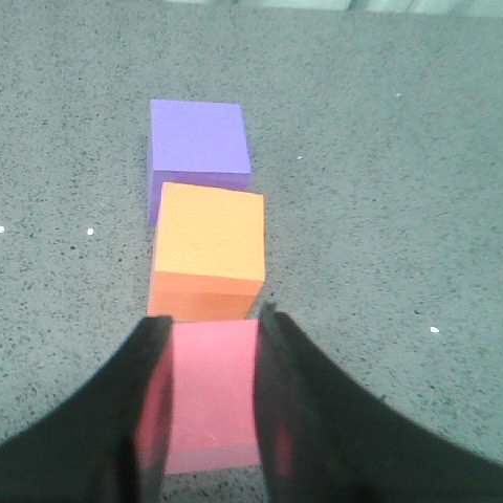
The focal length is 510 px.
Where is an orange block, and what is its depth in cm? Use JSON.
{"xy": [209, 272], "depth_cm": 26.9}
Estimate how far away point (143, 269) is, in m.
0.334
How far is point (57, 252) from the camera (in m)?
0.332
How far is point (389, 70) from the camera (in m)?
0.494
